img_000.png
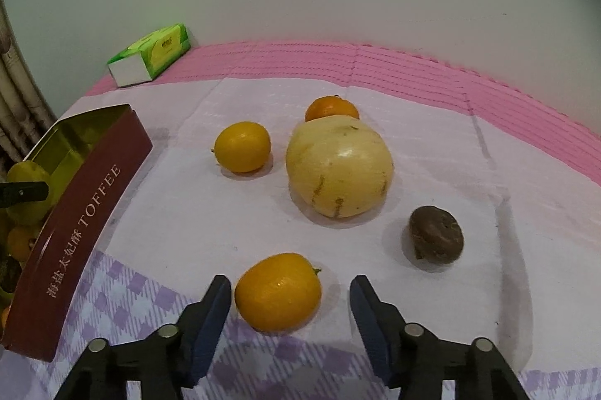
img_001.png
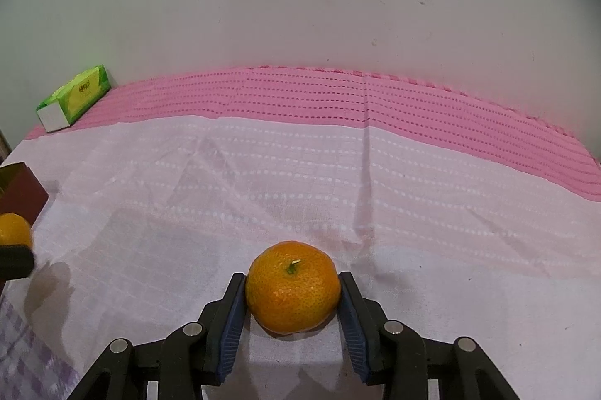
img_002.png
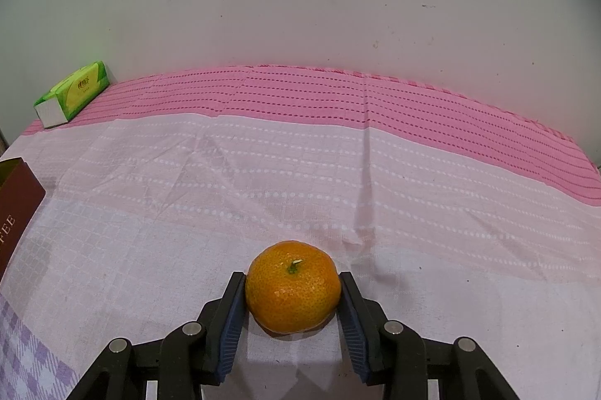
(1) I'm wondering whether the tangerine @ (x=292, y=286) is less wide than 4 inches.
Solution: Yes
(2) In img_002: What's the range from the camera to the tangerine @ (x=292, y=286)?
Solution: About 3.7 inches
